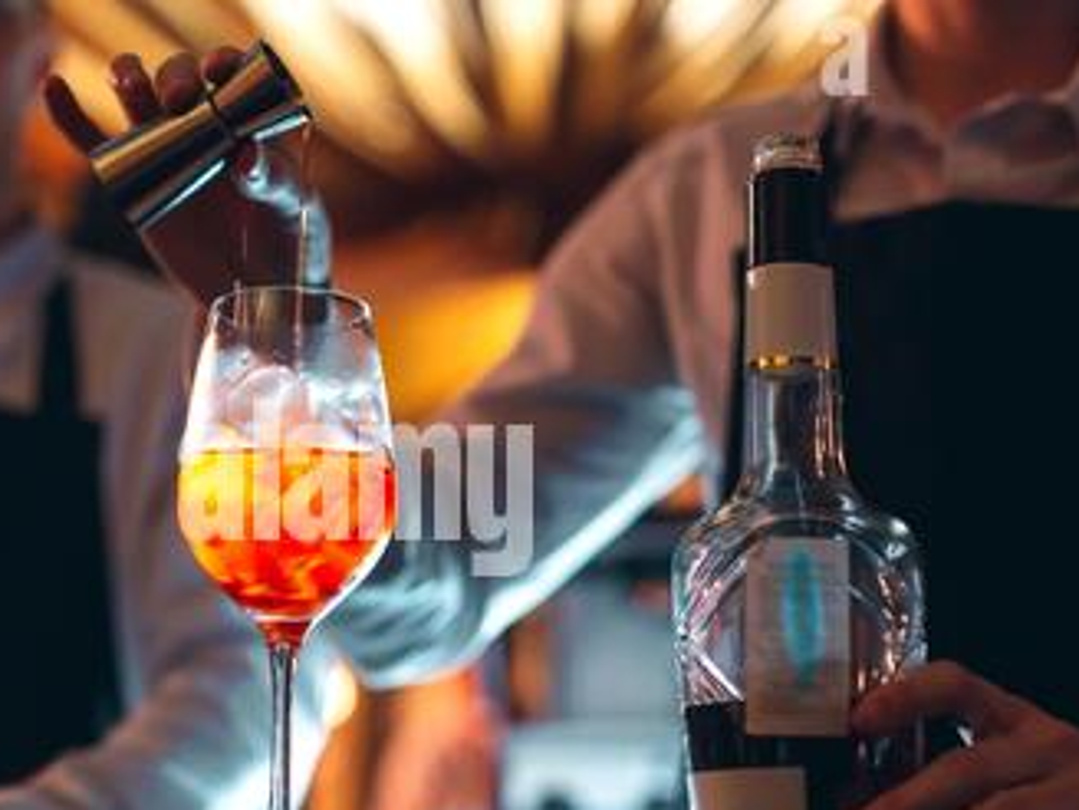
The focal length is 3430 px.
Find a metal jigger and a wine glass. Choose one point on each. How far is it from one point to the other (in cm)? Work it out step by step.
Metal jigger: at (199, 139), depth: about 132.0 cm
Wine glass: at (284, 492), depth: about 125.1 cm
Difference in the image plane: about 14.0 cm
Depth difference = 132.0 - 125.1 = 6.9 cm
Straight-line distance = sqrt(difference in the image plane^2 + depth difference^2) = sqrt(14.0^2 + 6.9^2) = 15.6 cm
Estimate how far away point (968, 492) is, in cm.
156.1
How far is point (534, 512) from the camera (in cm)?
170.5
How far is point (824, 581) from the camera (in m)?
1.182
